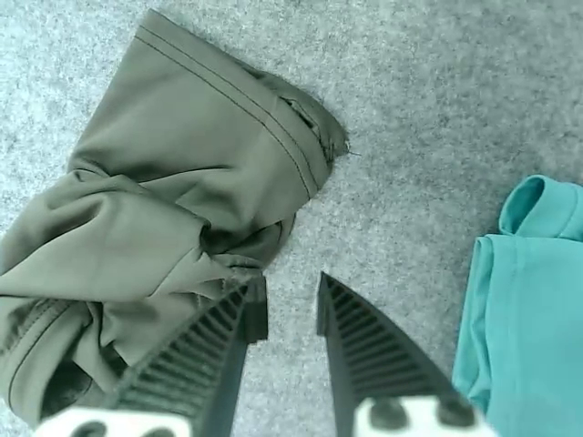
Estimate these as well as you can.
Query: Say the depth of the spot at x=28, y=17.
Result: ~221 millimetres
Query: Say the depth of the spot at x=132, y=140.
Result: ~209 millimetres
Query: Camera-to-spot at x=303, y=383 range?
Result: ~246 millimetres
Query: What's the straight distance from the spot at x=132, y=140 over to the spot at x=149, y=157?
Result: ~12 millimetres
